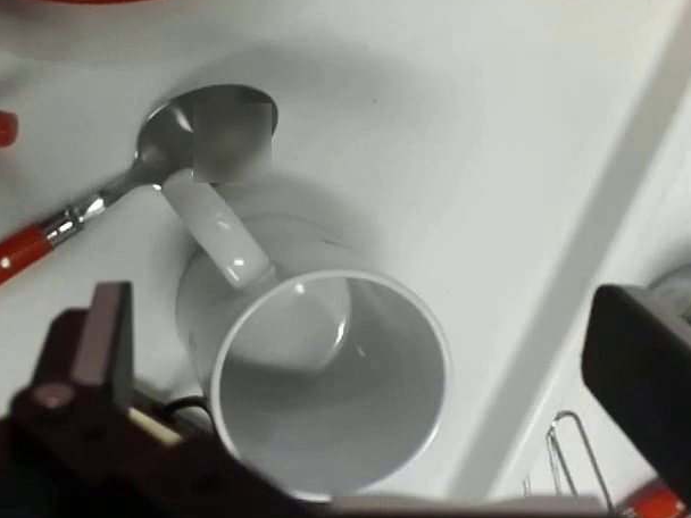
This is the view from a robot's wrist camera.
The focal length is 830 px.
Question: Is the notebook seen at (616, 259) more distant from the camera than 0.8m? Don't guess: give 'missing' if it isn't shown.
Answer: missing

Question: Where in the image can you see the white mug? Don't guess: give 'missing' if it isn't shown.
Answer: (329, 385)

